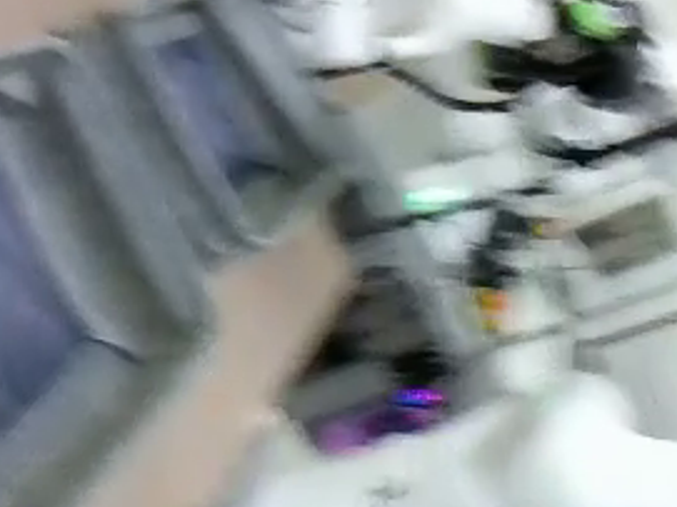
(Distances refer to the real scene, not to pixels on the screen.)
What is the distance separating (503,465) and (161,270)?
0.417 metres

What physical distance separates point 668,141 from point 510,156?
4.088ft

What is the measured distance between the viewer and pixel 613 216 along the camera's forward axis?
2874 mm

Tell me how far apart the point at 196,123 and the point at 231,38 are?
0.117 meters

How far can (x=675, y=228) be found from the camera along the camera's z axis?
2.835 meters

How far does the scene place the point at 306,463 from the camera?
3.193ft

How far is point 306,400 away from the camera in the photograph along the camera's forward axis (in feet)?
7.071

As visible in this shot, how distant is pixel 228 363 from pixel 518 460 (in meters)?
0.289

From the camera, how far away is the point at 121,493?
0.561 meters

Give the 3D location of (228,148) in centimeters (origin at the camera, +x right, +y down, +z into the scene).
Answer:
(-10.6, -10.2, 86.9)

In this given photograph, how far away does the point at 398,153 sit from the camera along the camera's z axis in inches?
82.46

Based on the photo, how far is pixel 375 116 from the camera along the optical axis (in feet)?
6.808

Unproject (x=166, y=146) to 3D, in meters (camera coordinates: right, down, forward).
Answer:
(-0.128, -0.081, 0.665)

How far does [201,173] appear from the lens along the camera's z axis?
2.175 ft

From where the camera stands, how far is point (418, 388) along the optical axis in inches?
81.70

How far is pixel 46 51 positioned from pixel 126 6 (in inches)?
5.21

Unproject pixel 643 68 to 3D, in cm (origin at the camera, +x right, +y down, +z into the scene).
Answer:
(24.9, -15.7, 71.3)

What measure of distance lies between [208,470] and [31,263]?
0.209 metres
